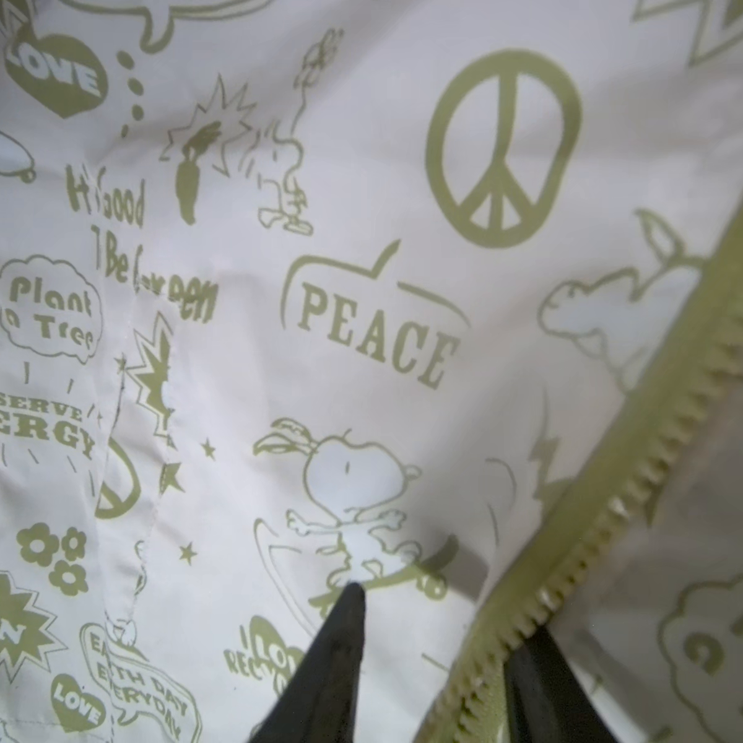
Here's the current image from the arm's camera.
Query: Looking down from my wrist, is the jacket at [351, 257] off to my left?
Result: Yep
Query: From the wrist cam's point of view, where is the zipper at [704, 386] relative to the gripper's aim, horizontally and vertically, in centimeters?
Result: 4.5 centimetres right; 5.5 centimetres up
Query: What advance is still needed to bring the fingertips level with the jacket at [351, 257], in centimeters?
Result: Around 3.5 centimetres
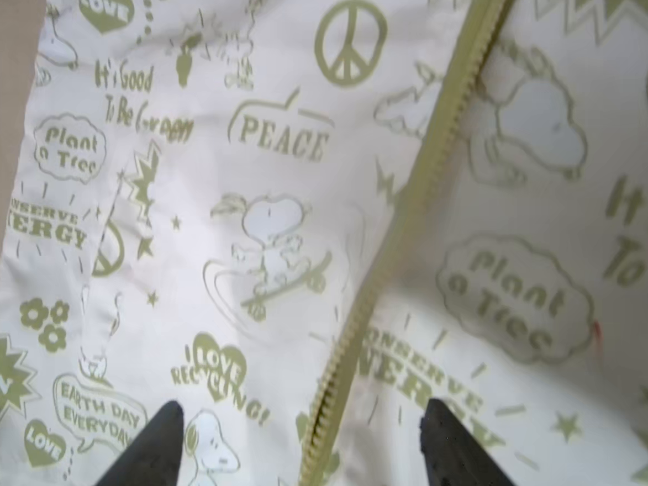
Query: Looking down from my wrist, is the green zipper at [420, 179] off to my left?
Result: Nope
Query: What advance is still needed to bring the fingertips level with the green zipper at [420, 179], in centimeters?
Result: Around 7.0 centimetres
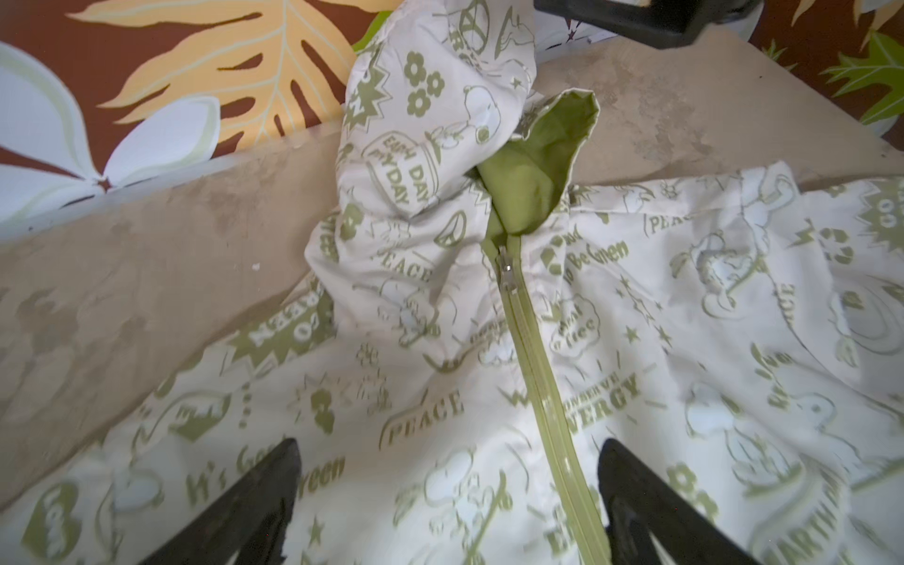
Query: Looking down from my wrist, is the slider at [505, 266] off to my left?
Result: Nope
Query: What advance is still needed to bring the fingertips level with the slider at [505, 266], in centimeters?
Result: Around 13.0 centimetres
